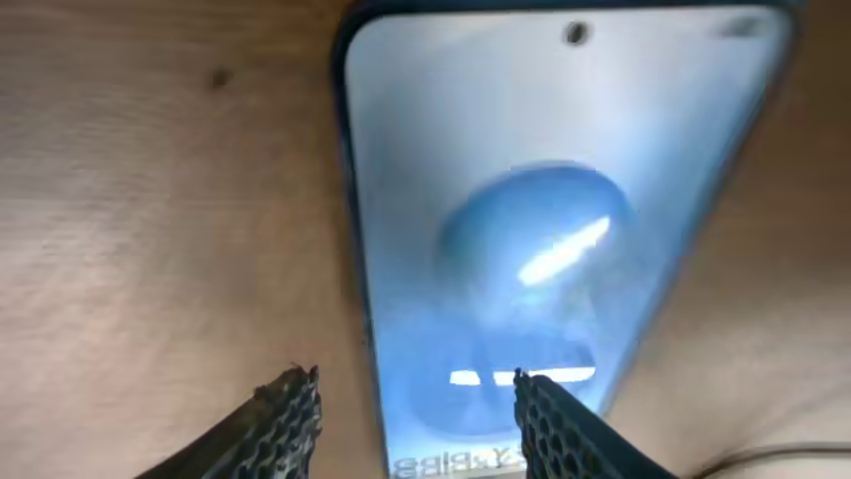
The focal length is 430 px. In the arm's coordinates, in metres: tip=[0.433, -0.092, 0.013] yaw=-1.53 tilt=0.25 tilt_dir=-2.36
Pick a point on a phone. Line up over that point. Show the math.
Phone: pixel (548, 117)
Spot straight below the gripper: (410, 327)
Error right in the image ≈ 0.026 m
Error up in the image ≈ 0.055 m
Image right, in the arm's axes = (cos(yaw), sin(yaw)) = (cos(-1.53), sin(-1.53)) = (0.041, -0.999)
Image up, in the arm's axes = (-sin(yaw), cos(yaw)) = (0.999, 0.041)
Move = error right × image right + error up × image up = 0.026 × (0.041, -0.999) + 0.055 × (0.999, 0.041) = (0.056, -0.024) m
Target = tip + move = (0.433, -0.092) + (0.056, -0.024) = (0.489, -0.116) m
Distance to move = √(0.056² + (-0.024)²) = 0.061 m
Lined up before the move (within 0.02 m)? 0.061 ≥ 0.02, so no
